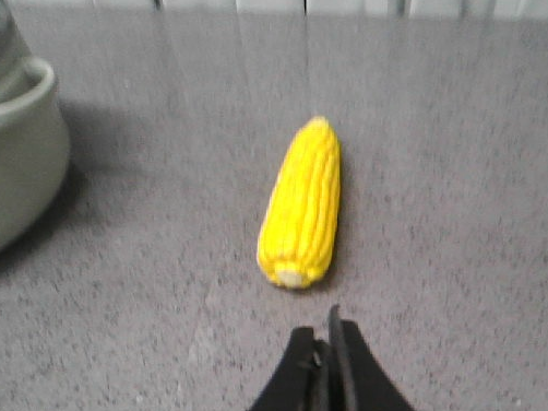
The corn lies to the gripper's left.
